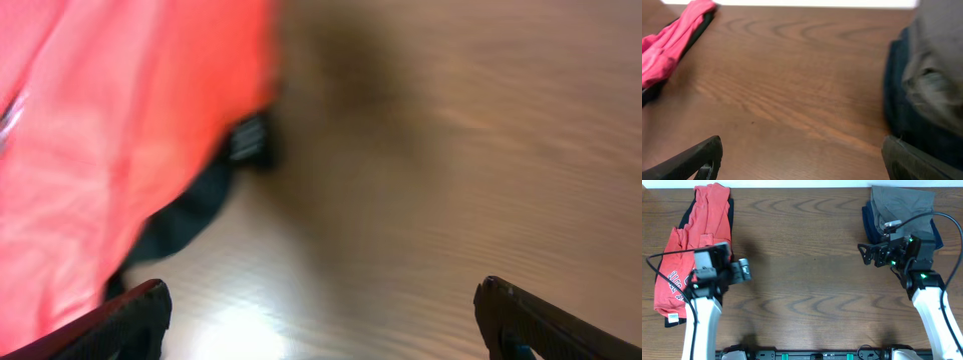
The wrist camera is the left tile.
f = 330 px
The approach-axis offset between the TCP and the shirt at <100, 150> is 12.4 centimeters.
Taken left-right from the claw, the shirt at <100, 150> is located 14.2 centimeters left.
